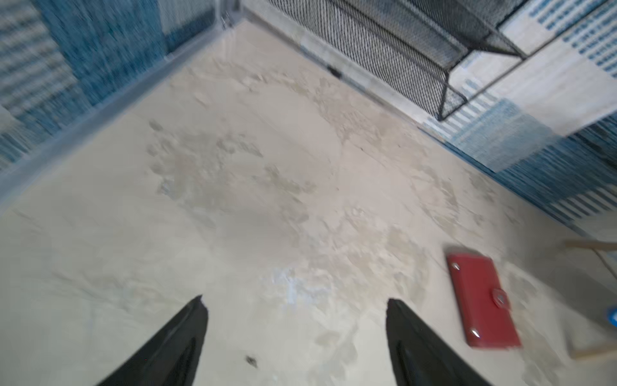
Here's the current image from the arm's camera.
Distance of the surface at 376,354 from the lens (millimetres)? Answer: 227 millimetres
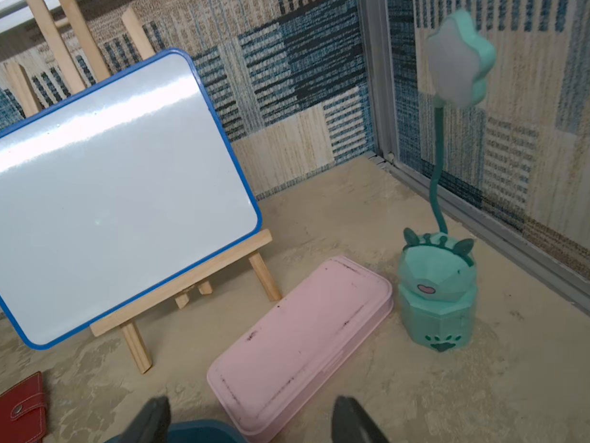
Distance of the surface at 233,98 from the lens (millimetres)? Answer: 552 millimetres
